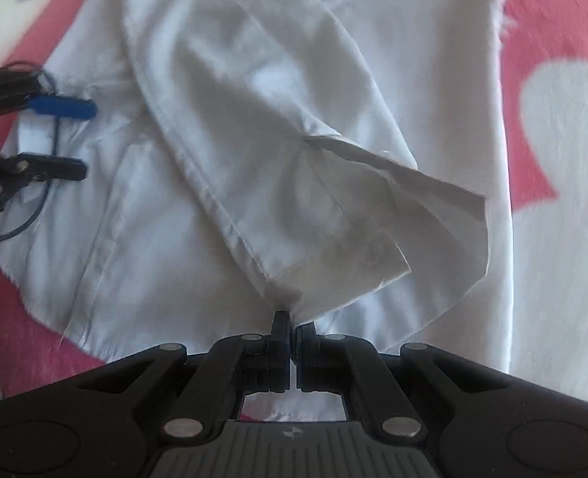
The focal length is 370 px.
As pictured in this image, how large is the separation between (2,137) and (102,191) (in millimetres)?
224

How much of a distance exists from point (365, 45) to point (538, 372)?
0.657 feet

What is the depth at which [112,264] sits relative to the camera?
0.693 feet

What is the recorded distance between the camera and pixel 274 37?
0.715ft

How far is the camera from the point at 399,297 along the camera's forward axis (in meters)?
0.14

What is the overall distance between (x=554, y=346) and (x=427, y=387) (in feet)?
0.36

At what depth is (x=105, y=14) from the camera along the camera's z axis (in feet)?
0.99

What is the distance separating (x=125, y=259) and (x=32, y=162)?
96 millimetres

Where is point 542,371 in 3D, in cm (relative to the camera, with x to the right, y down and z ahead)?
(11.0, 6.0, 13.0)

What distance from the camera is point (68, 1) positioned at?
0.35 metres

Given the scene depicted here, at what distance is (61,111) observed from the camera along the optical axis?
0.24 m

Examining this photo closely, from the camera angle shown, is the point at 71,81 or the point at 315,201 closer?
the point at 315,201

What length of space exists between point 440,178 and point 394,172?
0.03 m

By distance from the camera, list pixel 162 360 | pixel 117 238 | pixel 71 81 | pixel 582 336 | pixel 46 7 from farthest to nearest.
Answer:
pixel 46 7, pixel 71 81, pixel 117 238, pixel 582 336, pixel 162 360

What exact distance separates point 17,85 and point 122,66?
94 mm

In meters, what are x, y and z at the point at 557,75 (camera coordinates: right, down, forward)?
(0.153, -0.093, 0.159)

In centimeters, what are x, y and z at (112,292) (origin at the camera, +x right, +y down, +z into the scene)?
(-11.1, 3.4, 20.7)

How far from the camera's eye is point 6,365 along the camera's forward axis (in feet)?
0.74

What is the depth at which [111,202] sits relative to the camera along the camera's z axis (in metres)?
0.22

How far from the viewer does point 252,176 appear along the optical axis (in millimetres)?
196

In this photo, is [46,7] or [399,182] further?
[46,7]

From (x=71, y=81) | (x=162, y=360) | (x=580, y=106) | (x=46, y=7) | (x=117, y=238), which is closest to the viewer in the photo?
(x=162, y=360)

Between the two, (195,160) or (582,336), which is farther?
(195,160)
